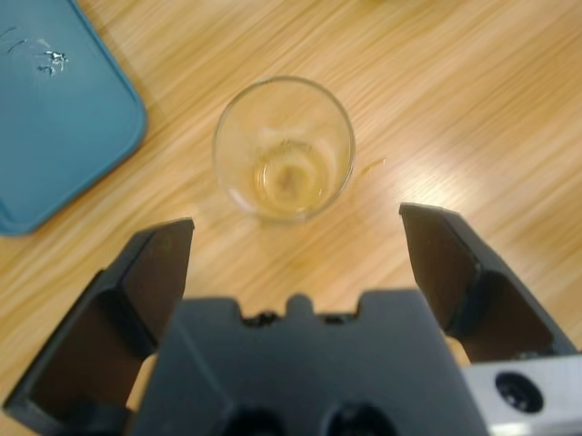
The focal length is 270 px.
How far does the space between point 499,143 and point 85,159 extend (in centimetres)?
33.4

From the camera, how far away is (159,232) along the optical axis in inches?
3.69

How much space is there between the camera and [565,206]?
207mm

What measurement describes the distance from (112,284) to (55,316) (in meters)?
0.23

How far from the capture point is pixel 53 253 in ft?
0.75

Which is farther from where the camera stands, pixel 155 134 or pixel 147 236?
pixel 155 134

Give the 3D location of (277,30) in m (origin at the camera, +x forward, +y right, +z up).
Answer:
(0.214, -0.015, 0.164)

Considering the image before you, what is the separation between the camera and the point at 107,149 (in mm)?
222

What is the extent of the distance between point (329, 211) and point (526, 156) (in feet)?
0.52

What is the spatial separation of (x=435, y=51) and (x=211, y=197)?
0.693 ft

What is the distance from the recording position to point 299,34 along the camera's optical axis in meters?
0.21

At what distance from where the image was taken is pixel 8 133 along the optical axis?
226 mm

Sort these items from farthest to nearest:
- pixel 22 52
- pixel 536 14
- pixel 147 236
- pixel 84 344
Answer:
pixel 22 52 > pixel 536 14 > pixel 147 236 > pixel 84 344

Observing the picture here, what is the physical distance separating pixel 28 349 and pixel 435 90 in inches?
16.13

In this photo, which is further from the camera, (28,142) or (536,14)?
(28,142)

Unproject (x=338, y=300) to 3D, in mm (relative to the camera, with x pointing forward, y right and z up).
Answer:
(219, 34, -52)

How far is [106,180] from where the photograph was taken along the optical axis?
225 millimetres

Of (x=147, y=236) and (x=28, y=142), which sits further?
(x=28, y=142)

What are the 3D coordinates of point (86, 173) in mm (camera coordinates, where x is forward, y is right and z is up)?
(224, -175, 51)

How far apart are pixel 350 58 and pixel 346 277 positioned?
174 mm

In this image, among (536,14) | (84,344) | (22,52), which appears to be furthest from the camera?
(22,52)

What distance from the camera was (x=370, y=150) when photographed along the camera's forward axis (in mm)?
214

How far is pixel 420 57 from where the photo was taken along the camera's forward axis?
0.21 meters
